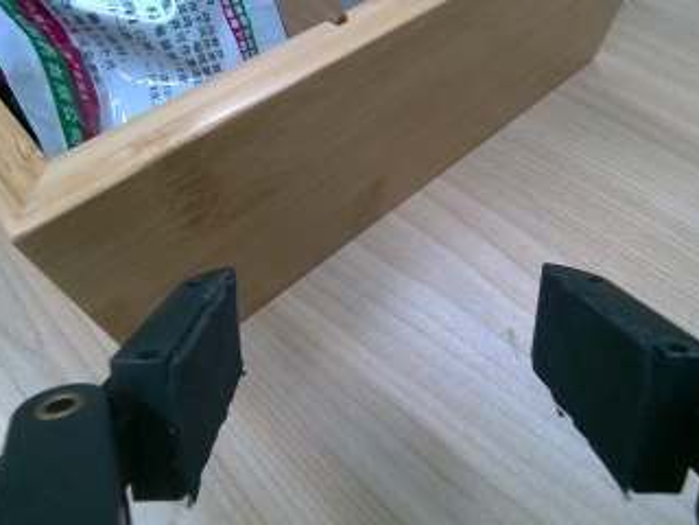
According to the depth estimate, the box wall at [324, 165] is 12 cm from the camera.
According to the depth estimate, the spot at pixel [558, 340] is 9 cm from the camera.
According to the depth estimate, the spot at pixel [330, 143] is 12 cm from the camera.
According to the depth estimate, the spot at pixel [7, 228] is 8 cm from the camera.
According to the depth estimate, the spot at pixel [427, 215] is 17 cm from the camera.
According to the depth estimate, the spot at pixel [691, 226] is 17 cm from the camera.
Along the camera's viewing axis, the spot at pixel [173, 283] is 11 cm out.
